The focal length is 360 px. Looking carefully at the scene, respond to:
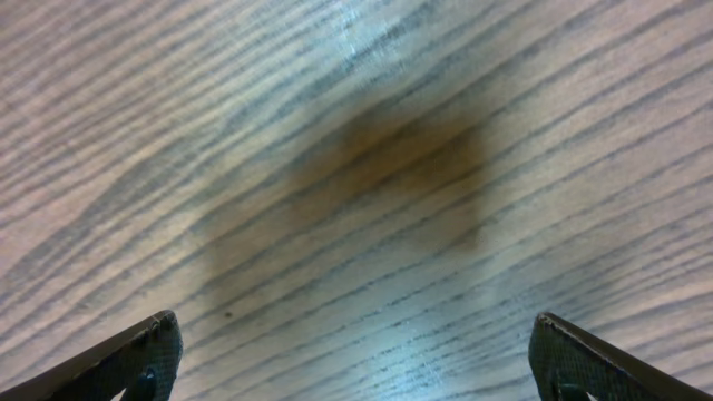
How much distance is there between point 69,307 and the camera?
13.7 cm

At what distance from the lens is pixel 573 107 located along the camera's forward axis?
108 millimetres

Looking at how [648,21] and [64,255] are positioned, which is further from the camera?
[64,255]

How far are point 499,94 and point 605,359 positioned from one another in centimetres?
7.4

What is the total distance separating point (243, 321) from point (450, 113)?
10.3 cm

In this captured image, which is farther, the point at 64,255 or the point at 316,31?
the point at 64,255

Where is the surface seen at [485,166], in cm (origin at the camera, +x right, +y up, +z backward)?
(4.2, 1.0, -11.4)

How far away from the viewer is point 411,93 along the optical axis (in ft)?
0.361

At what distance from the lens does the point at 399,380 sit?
0.135 meters

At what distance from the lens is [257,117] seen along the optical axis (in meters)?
0.115

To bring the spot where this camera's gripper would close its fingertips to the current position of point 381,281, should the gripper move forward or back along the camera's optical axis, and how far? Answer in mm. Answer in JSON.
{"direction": "forward", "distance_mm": 31}

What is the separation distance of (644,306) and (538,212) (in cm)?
5.1

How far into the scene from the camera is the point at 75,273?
0.438 feet

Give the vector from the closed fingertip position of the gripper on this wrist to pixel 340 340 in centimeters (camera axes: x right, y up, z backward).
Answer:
(-0.5, -1.7, -3.8)

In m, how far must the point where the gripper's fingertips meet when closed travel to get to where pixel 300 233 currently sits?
0.041

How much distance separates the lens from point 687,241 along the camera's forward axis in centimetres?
11.6

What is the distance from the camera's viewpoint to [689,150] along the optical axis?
10.9 cm

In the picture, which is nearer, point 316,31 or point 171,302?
point 316,31

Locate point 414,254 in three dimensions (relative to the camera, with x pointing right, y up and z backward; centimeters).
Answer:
(2.1, -1.9, -12.3)

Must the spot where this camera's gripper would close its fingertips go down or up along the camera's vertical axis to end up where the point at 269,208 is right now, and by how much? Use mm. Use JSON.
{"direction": "up", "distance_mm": 31}

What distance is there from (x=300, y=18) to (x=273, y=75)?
18mm

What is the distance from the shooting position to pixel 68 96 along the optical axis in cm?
11.8

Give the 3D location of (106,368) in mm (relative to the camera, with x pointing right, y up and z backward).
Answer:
(-46, -32, -67)

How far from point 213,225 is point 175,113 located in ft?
0.128

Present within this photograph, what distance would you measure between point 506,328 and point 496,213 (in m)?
0.043
